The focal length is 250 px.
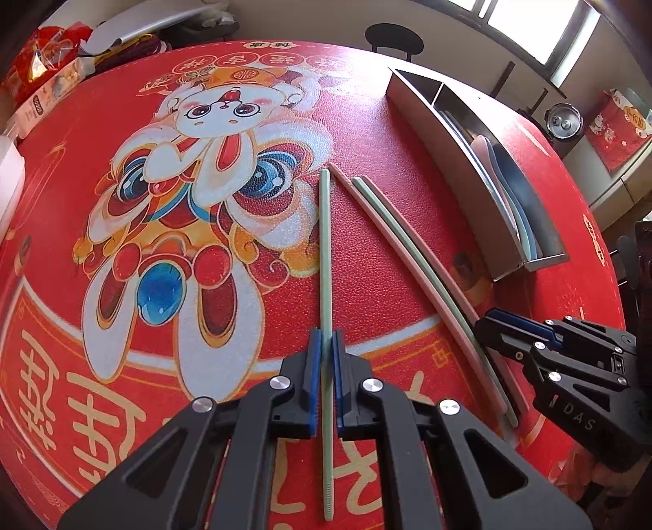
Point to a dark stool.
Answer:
(393, 36)

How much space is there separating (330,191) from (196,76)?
288 millimetres

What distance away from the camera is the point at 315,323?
0.134 metres

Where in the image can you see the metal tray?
[456, 135]

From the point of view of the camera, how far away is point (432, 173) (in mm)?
205

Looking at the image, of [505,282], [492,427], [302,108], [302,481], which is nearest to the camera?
[302,481]

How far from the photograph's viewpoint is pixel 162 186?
0.155 metres

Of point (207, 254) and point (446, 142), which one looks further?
point (446, 142)

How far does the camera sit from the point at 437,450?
0.057 meters

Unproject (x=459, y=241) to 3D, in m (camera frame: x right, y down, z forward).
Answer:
(0.107, -0.024, 0.176)

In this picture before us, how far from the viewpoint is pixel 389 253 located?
16.0 centimetres

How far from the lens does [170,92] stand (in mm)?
214

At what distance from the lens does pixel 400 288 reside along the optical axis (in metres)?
0.152

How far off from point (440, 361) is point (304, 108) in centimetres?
25.4

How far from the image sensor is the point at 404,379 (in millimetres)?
128

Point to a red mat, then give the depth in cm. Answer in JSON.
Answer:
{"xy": [407, 135], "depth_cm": 22.5}

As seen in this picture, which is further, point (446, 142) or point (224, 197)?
point (446, 142)

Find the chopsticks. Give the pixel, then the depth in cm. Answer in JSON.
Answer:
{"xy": [324, 244], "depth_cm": 15.2}

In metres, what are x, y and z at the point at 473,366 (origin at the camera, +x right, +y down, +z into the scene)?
(0.098, 0.062, 0.135)

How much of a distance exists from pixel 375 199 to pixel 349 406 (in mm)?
138

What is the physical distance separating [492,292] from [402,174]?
0.401ft
